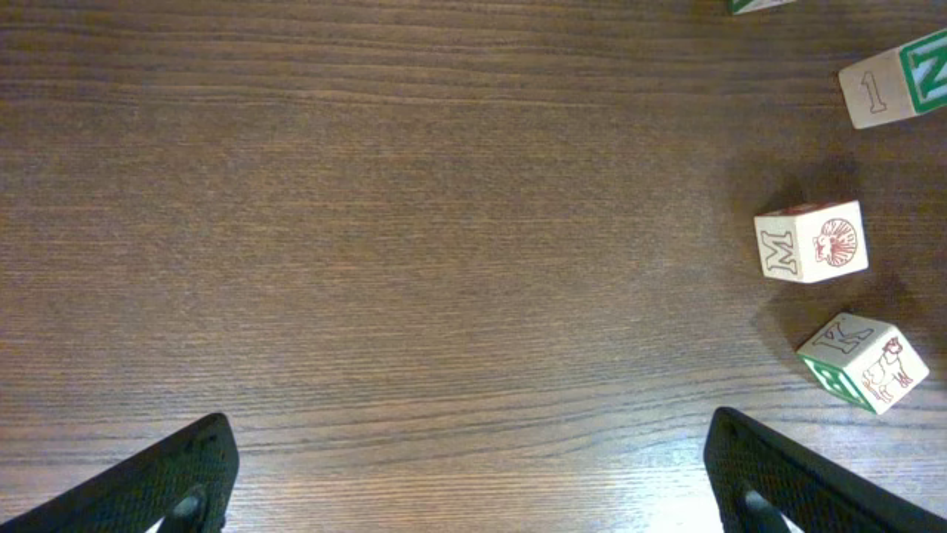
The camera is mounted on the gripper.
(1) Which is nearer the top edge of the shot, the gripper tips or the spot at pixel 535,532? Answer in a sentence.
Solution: The gripper tips are nearer the top of the shot than the spot at pixel 535,532.
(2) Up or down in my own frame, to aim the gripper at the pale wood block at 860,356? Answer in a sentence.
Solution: In the gripper's own frame, the vertical direction toward the pale wood block at 860,356 is down.
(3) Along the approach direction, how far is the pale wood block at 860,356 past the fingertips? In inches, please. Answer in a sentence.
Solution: For the fingertips to be even with the pale wood block at 860,356, the arm must advance 4.0 in.
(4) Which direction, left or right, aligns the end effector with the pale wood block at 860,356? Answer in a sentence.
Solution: The pale wood block at 860,356 lies to the gripper's right.
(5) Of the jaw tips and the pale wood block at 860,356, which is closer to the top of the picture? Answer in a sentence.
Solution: The pale wood block at 860,356 is nearer the top of the picture than the jaw tips.
